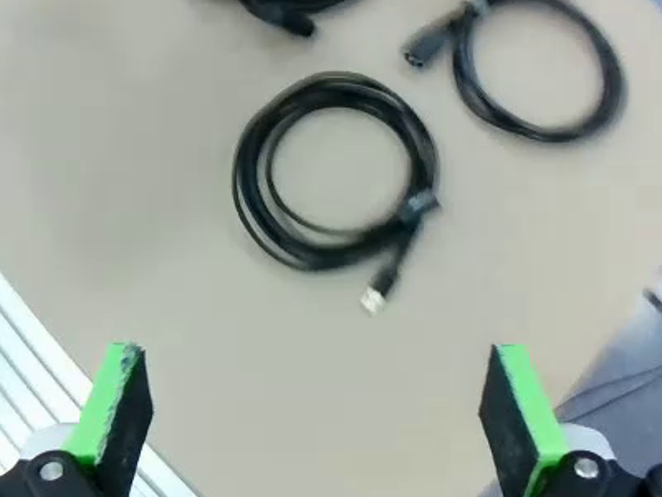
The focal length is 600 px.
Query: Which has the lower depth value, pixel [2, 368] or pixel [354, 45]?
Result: Pixel [354, 45] is the nearer one.
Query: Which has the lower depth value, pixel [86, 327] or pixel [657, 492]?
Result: Pixel [657, 492] is the nearer one.
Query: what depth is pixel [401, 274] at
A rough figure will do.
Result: It's roughly 45 centimetres from the lens.
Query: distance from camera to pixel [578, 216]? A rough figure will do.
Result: It's about 46 centimetres away.
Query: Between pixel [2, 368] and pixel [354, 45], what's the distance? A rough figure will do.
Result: It's about 49 centimetres.
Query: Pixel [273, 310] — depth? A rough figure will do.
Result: 44 centimetres, roughly.
